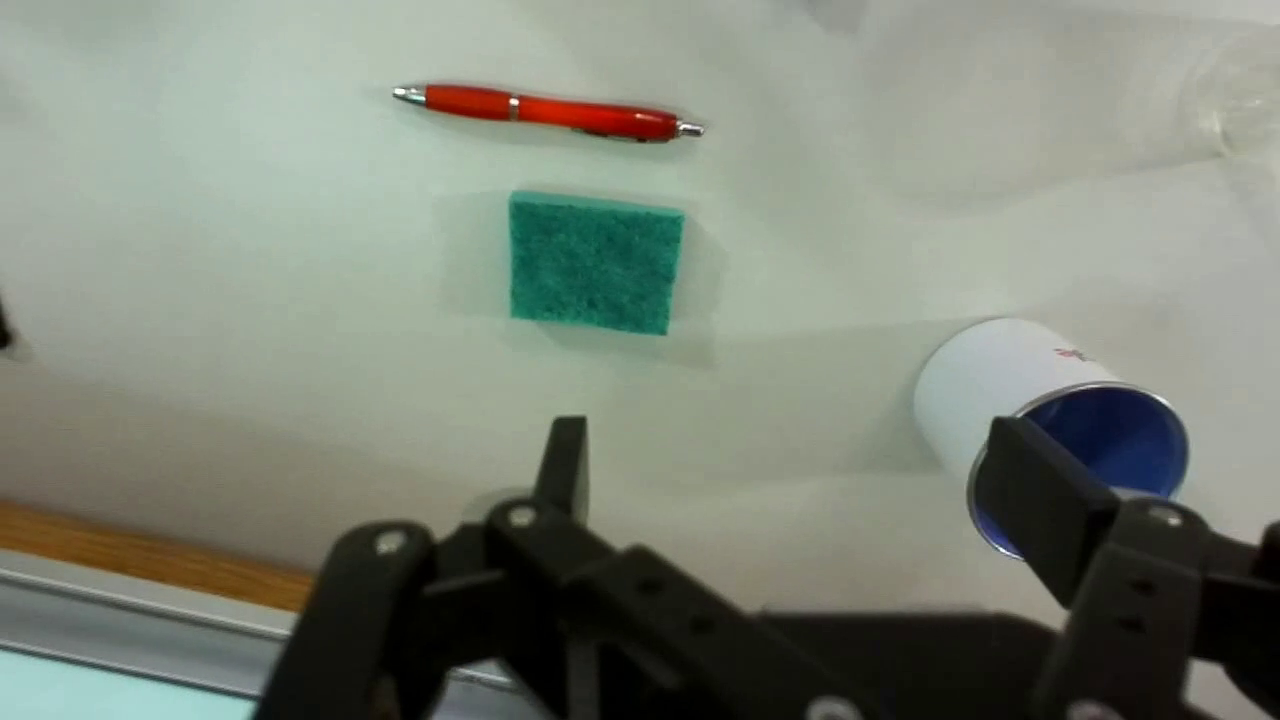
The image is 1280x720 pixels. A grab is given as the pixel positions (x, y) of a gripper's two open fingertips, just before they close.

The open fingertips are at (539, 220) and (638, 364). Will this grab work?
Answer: No

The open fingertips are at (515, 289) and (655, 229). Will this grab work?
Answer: No

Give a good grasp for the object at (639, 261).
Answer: [[582, 337], [601, 177]]

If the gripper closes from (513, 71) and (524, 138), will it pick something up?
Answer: Yes

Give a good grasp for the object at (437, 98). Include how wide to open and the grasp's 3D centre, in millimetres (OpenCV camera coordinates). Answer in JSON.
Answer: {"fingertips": [[524, 175], [553, 42]], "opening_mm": 59, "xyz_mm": [-48, -114, 330]}

